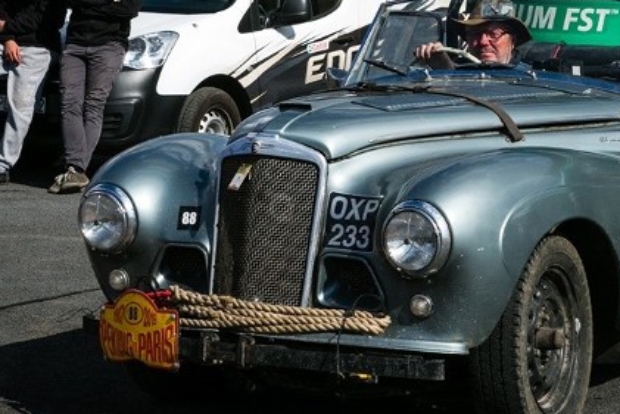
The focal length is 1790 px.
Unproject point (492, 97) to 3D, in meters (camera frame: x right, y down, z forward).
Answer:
(0.69, -0.41, 6.75)

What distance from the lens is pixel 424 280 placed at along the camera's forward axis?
569 cm

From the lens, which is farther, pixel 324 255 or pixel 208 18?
pixel 208 18

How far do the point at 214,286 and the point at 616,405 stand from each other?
1622 mm

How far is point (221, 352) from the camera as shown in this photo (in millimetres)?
5895

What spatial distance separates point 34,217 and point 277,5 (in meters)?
3.16

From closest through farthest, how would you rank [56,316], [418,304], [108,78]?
[418,304] < [56,316] < [108,78]

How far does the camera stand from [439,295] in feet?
18.6

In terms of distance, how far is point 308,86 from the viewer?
1384 centimetres

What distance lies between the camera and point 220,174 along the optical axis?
20.4 feet

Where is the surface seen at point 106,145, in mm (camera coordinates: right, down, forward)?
(-1450, -443, 12861)

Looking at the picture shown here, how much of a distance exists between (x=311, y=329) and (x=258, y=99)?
25.5ft

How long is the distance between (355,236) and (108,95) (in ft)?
23.1

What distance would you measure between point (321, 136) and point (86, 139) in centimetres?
668

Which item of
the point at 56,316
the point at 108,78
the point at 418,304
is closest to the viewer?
the point at 418,304

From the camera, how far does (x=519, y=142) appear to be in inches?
254

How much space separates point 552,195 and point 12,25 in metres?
7.51

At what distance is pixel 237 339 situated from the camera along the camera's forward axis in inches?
232

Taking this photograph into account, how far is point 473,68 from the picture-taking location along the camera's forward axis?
738 centimetres

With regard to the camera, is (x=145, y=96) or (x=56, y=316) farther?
(x=145, y=96)

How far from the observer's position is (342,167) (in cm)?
600

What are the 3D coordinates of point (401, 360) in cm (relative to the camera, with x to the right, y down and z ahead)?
(29, 48, 565)

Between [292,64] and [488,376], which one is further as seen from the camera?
[292,64]
